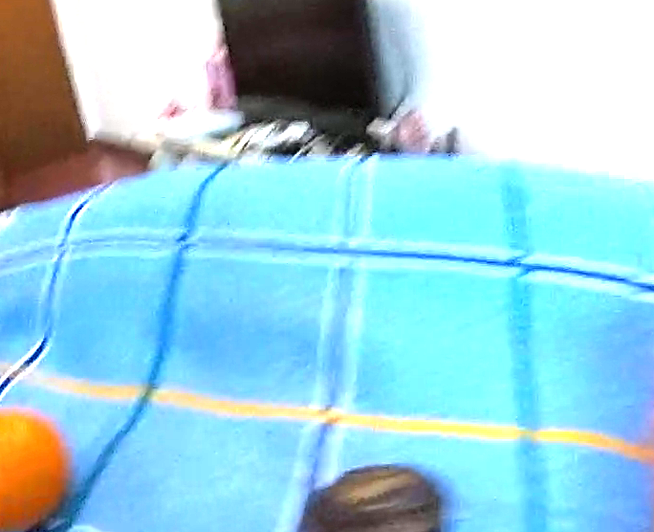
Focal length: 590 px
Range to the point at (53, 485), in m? around 0.17 meters
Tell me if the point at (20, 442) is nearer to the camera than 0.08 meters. nope
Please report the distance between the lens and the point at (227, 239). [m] around 0.28 meters
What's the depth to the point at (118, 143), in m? around 3.99 meters
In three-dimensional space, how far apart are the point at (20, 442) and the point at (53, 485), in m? around 0.02 meters
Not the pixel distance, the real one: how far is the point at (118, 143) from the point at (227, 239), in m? around 4.07 meters
